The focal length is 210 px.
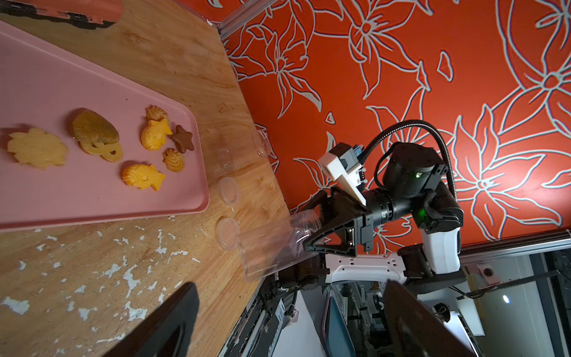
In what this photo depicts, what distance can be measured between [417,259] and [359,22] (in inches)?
26.04

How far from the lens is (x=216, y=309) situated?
0.384 metres

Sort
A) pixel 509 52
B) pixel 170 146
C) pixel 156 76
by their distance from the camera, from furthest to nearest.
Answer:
pixel 509 52 > pixel 156 76 > pixel 170 146

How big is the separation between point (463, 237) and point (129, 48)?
1043 millimetres

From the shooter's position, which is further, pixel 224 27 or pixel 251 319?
pixel 224 27

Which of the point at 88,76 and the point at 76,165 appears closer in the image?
the point at 76,165

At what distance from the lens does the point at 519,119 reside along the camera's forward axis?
0.576m

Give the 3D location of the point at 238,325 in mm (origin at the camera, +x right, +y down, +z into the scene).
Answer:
(-93, 274, 419)

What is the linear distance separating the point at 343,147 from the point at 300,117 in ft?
1.597

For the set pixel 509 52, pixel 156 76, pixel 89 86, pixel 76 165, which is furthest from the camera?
pixel 509 52

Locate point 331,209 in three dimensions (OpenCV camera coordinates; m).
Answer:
(0.081, 0.050, 0.362)

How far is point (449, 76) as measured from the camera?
1.981 feet

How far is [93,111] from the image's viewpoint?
296 mm

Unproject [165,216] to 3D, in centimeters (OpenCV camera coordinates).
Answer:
(-19.9, 5.8, 34.7)

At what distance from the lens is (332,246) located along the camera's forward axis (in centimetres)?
32.6

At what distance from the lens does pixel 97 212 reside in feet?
0.876

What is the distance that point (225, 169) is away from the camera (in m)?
0.529

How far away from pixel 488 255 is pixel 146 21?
112.4 centimetres

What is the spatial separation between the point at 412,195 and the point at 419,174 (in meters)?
0.037

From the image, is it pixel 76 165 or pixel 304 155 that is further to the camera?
pixel 304 155

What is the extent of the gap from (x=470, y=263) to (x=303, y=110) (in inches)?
29.59

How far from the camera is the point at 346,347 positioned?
34.56 inches

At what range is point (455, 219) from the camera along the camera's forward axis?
13.56 inches
